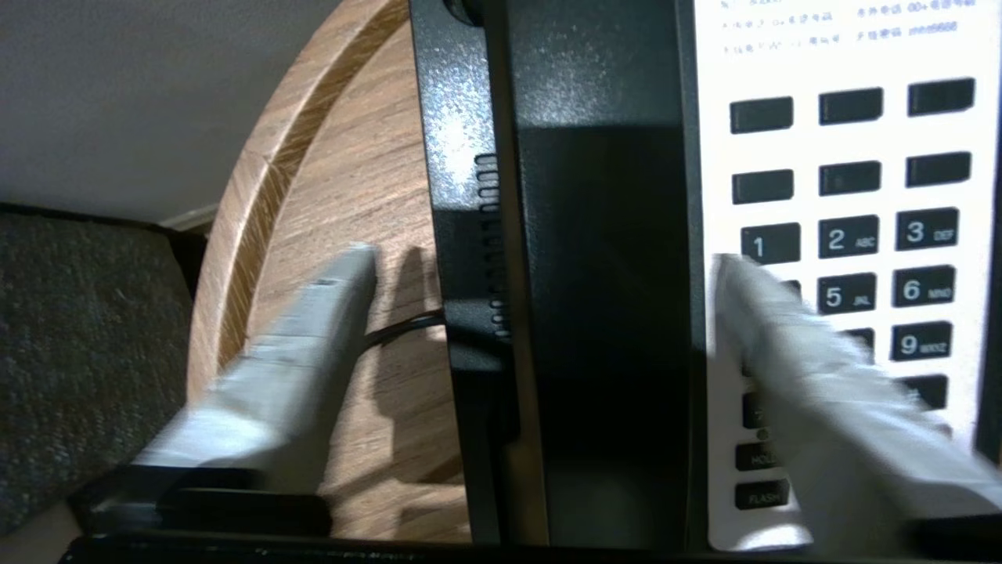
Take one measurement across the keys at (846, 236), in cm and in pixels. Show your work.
True size ≈ 1.5 cm
Opposite edges: (819, 239), (877, 234)
Apparent size = √((877 - 819)² + (239 - 234)²) = 58 px
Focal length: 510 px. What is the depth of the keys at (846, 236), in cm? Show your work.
Distance from the camera = focal length · true size / apparent size = 510 · 1.5 / 58 = 13.2 cm
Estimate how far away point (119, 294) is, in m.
0.555
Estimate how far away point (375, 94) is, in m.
0.180
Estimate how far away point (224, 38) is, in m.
0.353
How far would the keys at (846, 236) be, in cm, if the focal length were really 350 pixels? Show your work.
Distance from the camera = focal length · true size / apparent size = 350 · 1.5 / 58 = 9.1 cm
